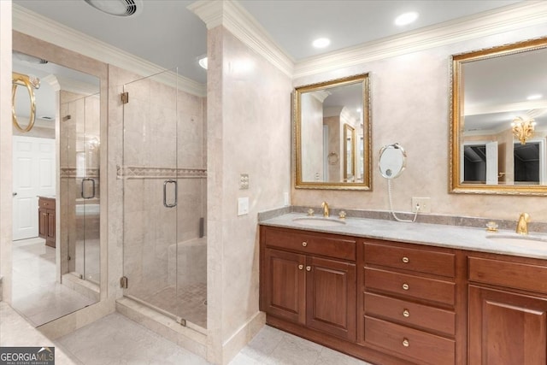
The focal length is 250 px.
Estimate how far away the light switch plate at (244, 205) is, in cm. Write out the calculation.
Opposite edges: (243, 197), (243, 215)
Actual size ≈ 13.8 cm
Apparent size = 215 − 197 = 18 px
Distance from the camera = focal length × actual size ÷ apparent size = 250 × 13.8 ÷ 18 = 191.7 cm
